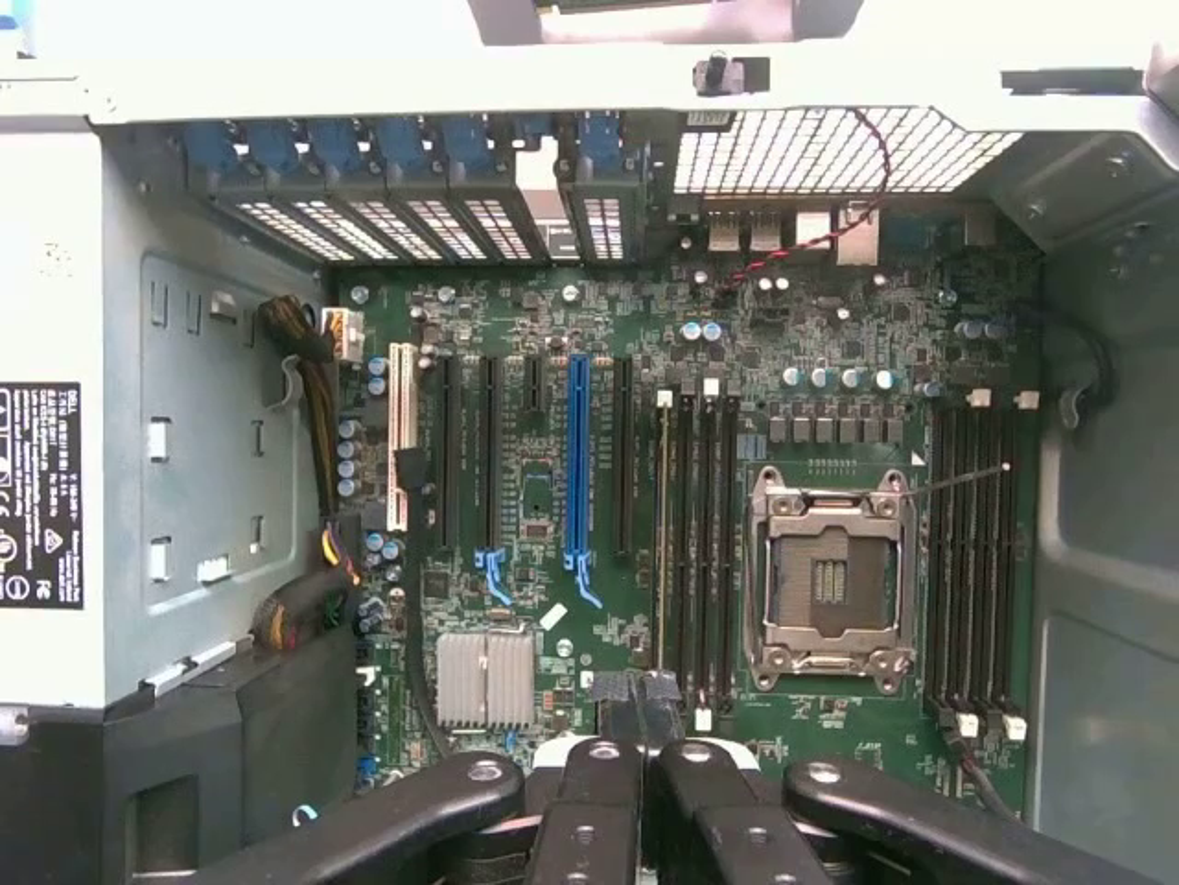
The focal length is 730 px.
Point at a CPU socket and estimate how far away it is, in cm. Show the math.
Position in the image: (829, 554)
Endpoints: (827, 674), (832, 491)
Size in the image = sqrt((832 - 827)^2 + (674 - 491)^2) = 183 px
Real size ≈ 8.3 cm
Distance from the camera = focal length * real size / size in the image = 730 * 8.3 / 183 = 33.1 cm
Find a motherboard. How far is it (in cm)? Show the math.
Position in the image: (750, 487)
Endpoints: (342, 487), (1034, 511)
Size in the image = sqrt((1034 - 342)^2 + (511 - 487)^2) = 692 px
Real size ≈ 31.8 cm
Distance from the camera = focal length * real size / size in the image = 730 * 31.8 / 692 = 33.5 cm
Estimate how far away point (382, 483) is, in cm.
34.6
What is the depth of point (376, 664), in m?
0.348
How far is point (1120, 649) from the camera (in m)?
0.271
